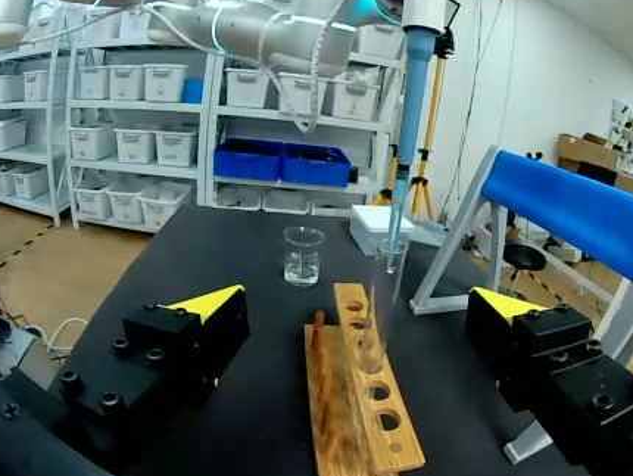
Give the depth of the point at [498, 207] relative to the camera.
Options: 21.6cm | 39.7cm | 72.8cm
39.7cm
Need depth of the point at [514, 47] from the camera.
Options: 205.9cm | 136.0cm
205.9cm
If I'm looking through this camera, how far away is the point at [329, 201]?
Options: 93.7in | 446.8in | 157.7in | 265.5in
93.7in
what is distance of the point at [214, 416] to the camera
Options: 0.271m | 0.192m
0.271m
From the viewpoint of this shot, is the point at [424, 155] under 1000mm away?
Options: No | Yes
No
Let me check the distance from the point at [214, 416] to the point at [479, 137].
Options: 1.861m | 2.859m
2.859m
